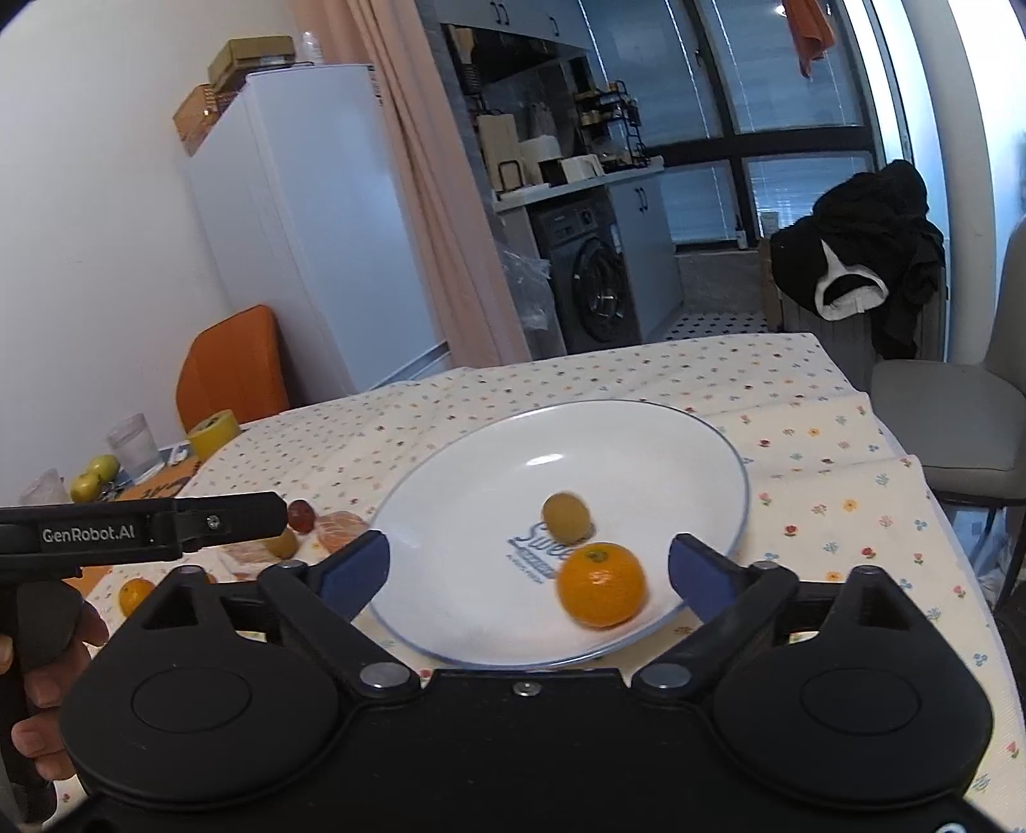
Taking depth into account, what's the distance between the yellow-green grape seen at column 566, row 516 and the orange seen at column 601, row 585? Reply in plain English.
About 7 cm.

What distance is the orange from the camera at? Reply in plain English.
The camera is 19 cm from the orange.

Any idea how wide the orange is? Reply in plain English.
Around 4 cm, I'd say.

